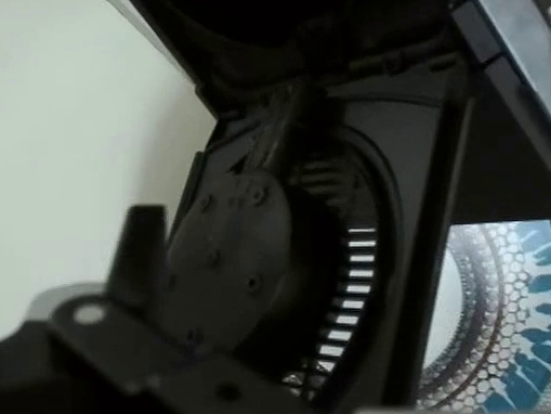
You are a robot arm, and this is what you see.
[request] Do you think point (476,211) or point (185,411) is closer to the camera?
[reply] Point (185,411).
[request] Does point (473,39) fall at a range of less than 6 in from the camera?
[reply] No.
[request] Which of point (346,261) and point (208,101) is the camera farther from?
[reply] Point (208,101).
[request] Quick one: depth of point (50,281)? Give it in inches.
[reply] Around 29.6 in.
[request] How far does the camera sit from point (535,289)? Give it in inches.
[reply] Around 32.7 in.
